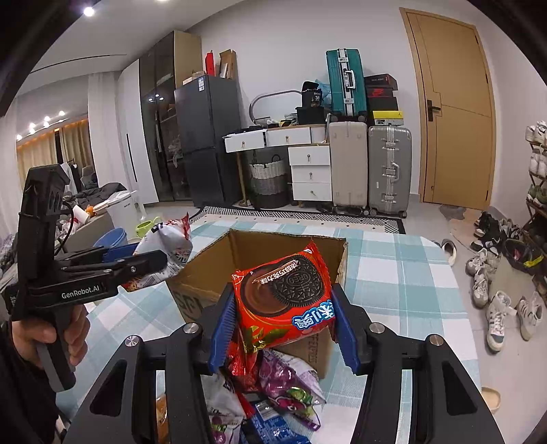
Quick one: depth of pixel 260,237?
15.2 inches
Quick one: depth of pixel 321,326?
3.6 inches
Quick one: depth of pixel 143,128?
113.1 inches
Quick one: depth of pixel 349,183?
75.5 inches
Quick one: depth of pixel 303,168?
80.6 inches
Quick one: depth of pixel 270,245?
15.2 inches
